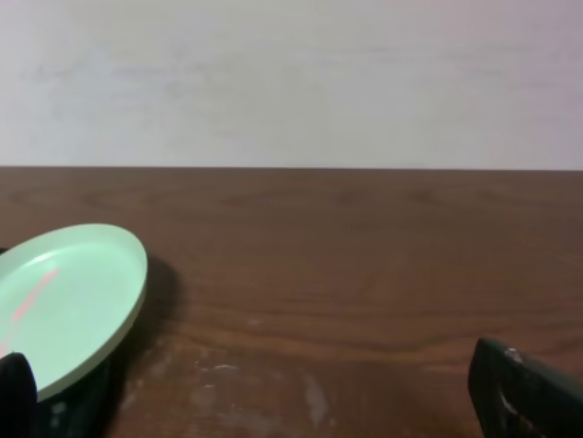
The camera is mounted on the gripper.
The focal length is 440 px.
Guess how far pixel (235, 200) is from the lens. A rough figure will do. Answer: 0.55 m
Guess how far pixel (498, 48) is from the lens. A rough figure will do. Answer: 0.54 m
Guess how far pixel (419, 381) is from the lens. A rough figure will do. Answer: 0.31 m
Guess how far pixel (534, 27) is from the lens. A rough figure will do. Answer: 0.53 m
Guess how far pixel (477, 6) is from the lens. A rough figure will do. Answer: 0.52 m
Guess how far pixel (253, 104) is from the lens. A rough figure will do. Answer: 0.59 m
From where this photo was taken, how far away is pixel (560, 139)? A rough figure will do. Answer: 0.58 m
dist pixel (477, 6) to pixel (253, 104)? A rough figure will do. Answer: 0.28 m
